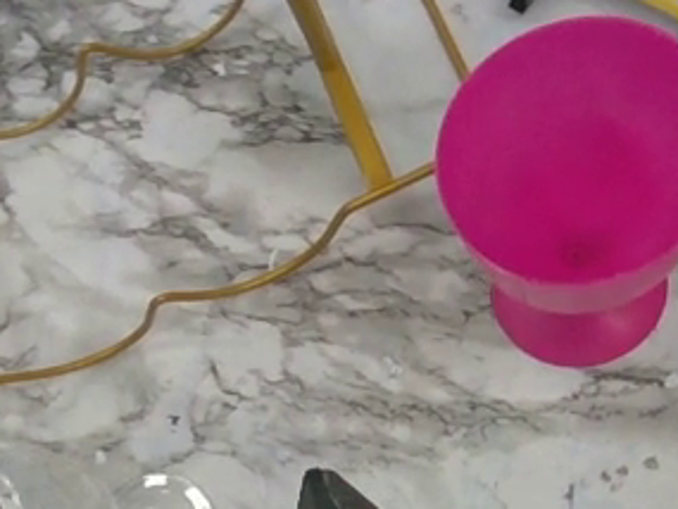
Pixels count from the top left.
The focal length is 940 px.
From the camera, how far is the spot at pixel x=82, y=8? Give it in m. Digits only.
0.564

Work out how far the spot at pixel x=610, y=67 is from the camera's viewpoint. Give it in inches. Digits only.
12.7

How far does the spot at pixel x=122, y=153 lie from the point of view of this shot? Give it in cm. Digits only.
52.9

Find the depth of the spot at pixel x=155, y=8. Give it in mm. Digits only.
551

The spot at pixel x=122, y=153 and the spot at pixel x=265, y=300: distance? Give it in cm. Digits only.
12.6

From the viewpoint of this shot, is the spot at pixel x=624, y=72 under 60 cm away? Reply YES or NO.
YES

